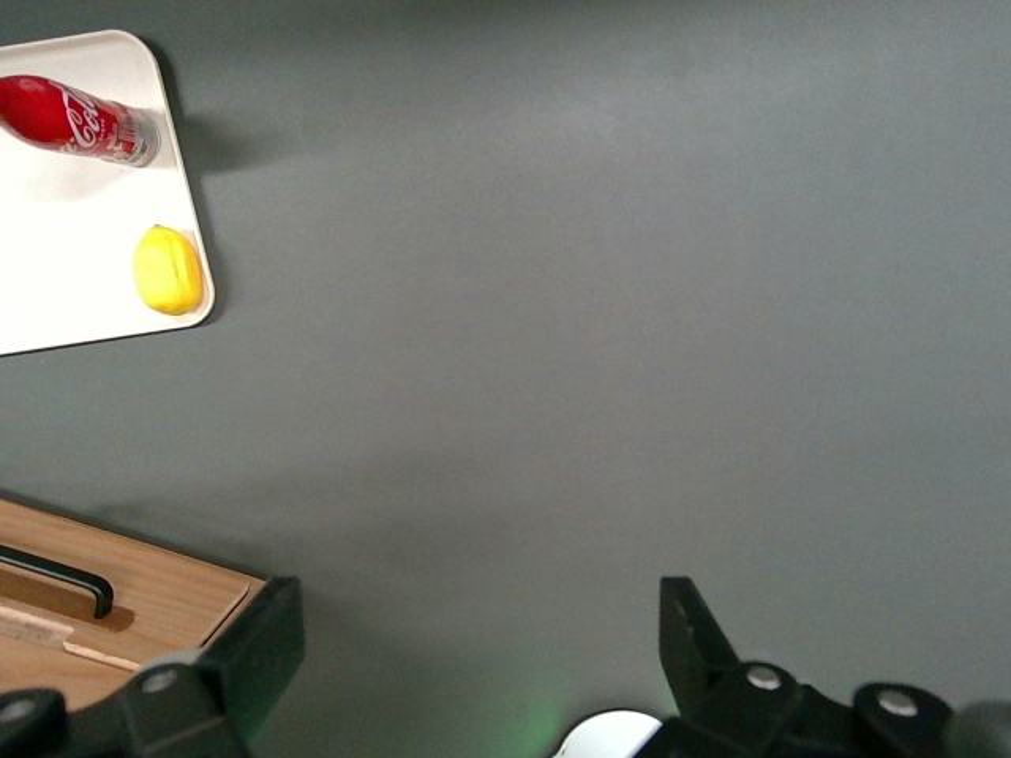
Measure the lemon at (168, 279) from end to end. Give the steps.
Actual size: about 8.0 cm
Edge pixels: (168, 228), (168, 315)
Apparent size = 315 - 228 = 87 px
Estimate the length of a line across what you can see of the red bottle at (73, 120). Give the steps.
Actual size: about 5.1 cm
Edge pixels: (64, 152), (82, 92)
Apparent size = sqrt((82 - 64)^2 + (152 - 92)^2) = 63 px
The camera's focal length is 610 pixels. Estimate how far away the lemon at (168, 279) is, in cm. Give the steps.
Depth = focal length * actual size / apparent size = 610 * 8.0 / 87 = 56.1 cm
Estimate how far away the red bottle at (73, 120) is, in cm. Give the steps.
Depth = focal length * actual size / apparent size = 610 * 5.1 / 63 = 49.4 cm
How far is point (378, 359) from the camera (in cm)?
60.8
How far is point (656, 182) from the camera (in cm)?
57.3
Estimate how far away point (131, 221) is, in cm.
57.8
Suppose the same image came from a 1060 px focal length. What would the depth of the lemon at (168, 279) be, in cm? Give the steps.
Depth = focal length * actual size / apparent size = 1060 * 8.0 / 87 = 97.5 cm
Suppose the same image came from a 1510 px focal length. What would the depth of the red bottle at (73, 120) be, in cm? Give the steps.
Depth = focal length * actual size / apparent size = 1510 * 5.1 / 63 = 122.2 cm
